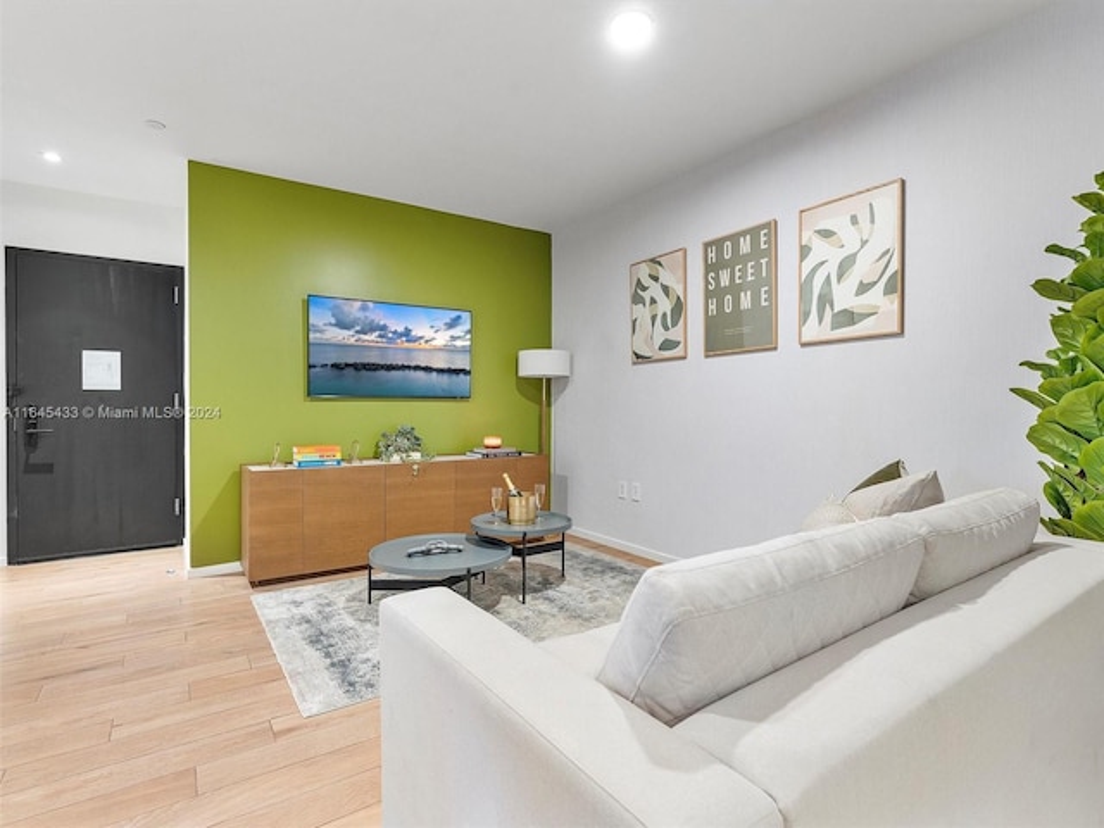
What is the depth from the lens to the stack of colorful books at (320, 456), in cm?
386.5
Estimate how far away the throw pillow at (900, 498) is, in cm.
187.4
